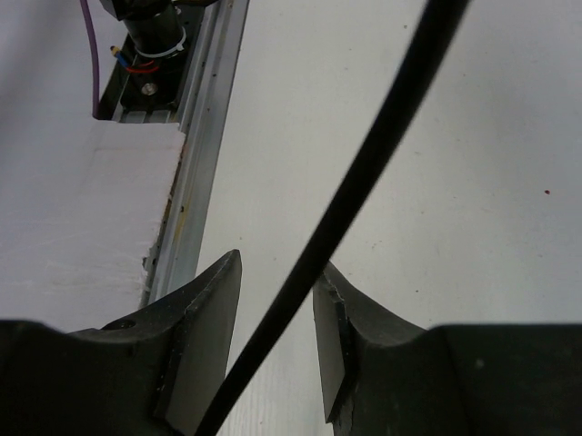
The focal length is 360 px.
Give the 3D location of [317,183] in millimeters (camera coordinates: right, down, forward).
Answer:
(26, -39, 347)

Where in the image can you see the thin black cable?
(362, 181)

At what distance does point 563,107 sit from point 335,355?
41.2 cm

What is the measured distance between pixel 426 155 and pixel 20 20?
2.017 feet

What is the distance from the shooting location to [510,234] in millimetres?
305

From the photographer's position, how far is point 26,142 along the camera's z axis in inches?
16.15

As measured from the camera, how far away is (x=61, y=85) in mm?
452

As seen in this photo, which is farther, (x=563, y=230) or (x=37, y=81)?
(x=37, y=81)

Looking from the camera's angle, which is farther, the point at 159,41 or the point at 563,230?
the point at 159,41

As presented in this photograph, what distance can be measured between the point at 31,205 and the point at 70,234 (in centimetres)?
6.6

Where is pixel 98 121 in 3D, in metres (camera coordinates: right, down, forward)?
(-0.226, -0.120, 0.415)

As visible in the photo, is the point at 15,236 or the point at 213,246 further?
the point at 15,236

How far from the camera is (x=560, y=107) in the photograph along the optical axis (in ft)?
1.187

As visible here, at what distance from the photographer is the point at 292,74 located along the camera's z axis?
0.420 meters

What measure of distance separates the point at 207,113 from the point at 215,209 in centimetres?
13.3

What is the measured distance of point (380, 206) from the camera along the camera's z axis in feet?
1.078

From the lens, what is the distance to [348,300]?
9.6 centimetres

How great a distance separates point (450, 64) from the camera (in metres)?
0.405
